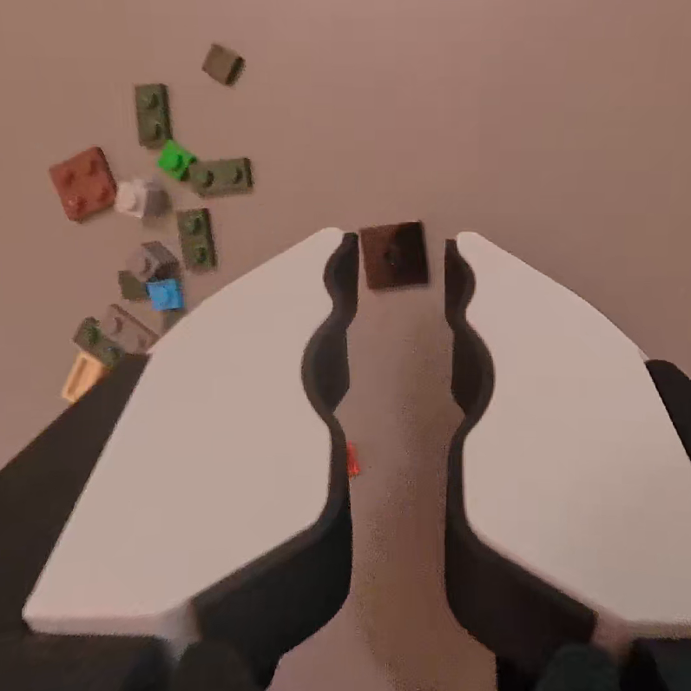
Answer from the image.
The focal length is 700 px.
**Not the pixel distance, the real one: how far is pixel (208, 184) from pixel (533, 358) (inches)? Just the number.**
4.7

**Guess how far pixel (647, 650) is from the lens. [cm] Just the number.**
6.2

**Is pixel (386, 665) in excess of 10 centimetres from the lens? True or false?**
True

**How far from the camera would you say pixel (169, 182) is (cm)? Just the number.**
19.3

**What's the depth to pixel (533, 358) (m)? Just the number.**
0.093

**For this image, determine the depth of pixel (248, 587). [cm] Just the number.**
6.9

